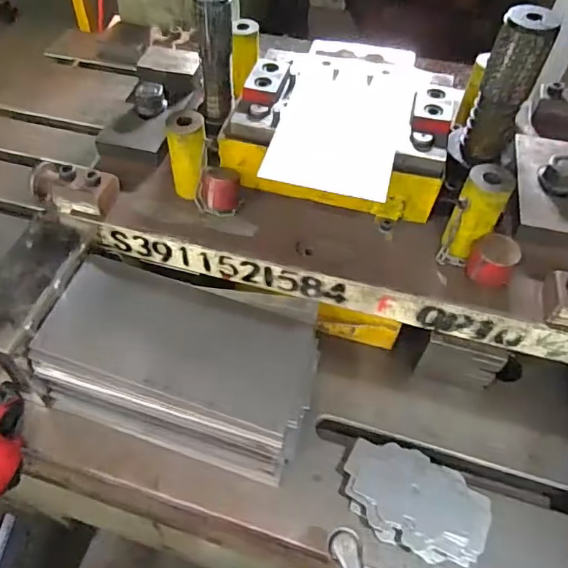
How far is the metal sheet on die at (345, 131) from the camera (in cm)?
55.7
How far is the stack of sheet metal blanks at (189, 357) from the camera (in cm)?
54.5
